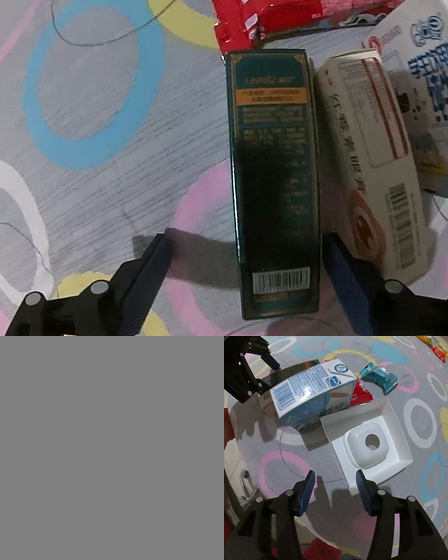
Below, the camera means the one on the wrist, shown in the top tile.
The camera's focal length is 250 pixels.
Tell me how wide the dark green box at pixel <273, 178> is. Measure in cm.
About 3.3cm, judging by the image.

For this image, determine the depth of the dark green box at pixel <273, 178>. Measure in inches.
Close to 3.7in.

